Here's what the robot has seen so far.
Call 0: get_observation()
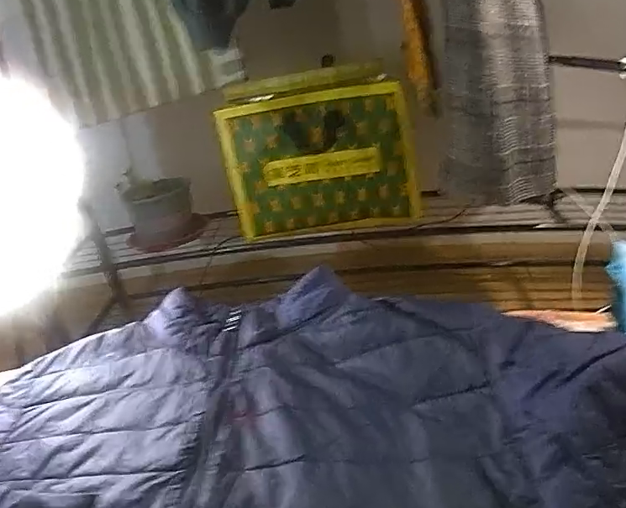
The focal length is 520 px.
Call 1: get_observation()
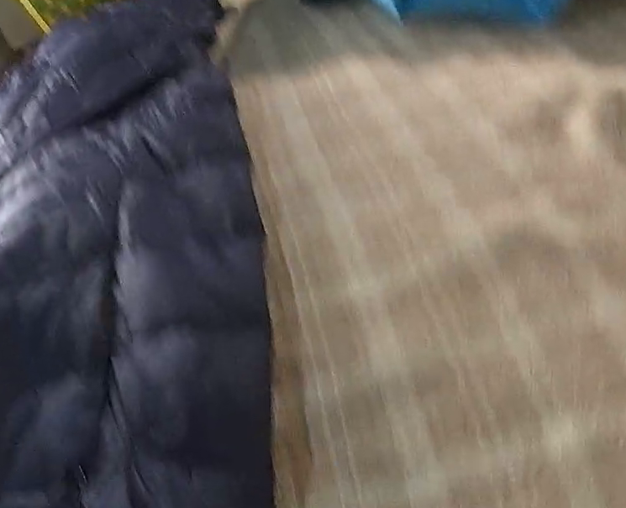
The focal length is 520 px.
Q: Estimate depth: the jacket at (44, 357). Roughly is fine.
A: 21 centimeters
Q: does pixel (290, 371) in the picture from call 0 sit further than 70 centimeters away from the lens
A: no
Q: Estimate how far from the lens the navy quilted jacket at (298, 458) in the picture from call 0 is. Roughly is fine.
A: 34 centimeters
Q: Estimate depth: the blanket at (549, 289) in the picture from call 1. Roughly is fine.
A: 18 centimeters
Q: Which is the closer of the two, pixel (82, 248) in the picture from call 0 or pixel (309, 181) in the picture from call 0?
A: pixel (309, 181) in the picture from call 0
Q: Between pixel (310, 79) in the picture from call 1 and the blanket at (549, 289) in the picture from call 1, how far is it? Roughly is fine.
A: 21 centimeters
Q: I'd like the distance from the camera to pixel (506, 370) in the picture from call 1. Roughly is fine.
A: 17 centimeters
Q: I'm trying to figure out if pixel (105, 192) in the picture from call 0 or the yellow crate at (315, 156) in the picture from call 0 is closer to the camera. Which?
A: the yellow crate at (315, 156) in the picture from call 0
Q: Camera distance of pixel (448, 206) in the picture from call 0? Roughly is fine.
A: 98 centimeters
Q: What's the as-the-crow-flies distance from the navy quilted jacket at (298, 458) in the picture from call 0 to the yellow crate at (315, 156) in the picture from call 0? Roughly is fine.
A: 67 centimeters
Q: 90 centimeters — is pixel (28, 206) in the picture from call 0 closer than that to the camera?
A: yes
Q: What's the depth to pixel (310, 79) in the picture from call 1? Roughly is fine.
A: 33 centimeters
